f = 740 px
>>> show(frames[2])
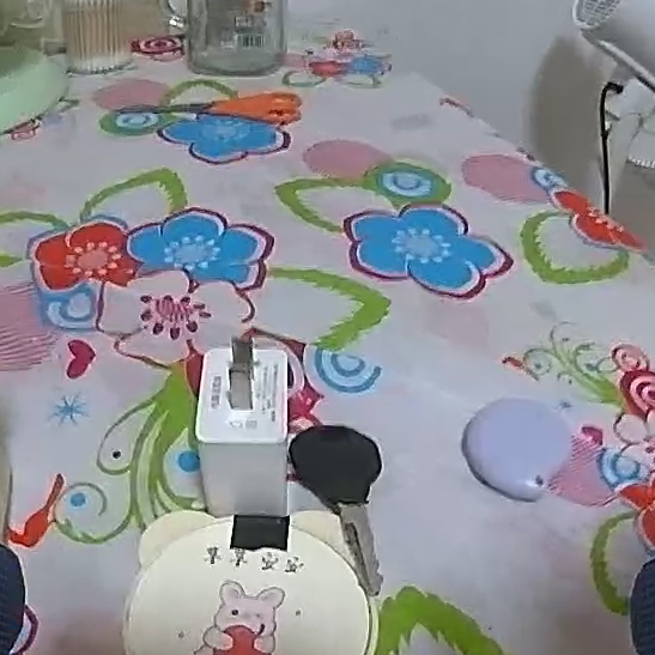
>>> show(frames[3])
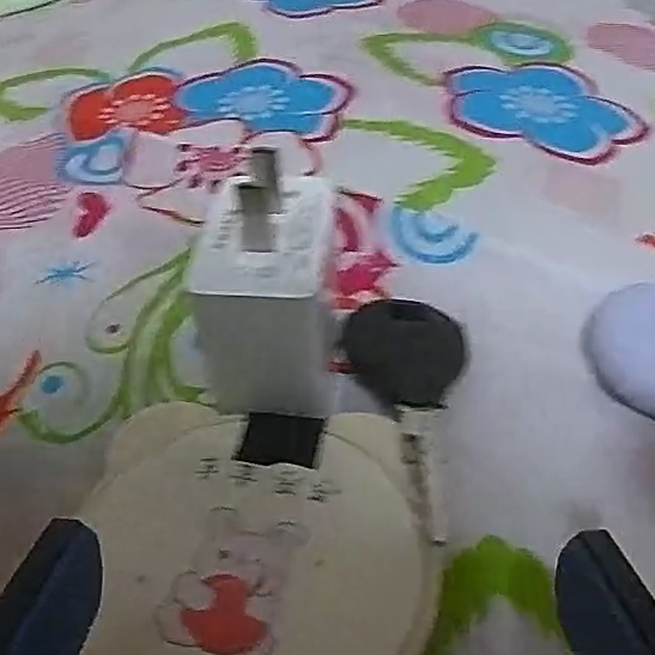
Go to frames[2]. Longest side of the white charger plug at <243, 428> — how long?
In real life, the white charger plug at <243, 428> is about 5.6cm long.

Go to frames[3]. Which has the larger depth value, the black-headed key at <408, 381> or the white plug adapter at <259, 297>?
Ranking the black-headed key at <408, 381> and the white plug adapter at <259, 297> by depth, the farther comes out as the black-headed key.

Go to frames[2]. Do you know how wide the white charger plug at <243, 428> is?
The true width of the white charger plug at <243, 428> is 2.7cm.

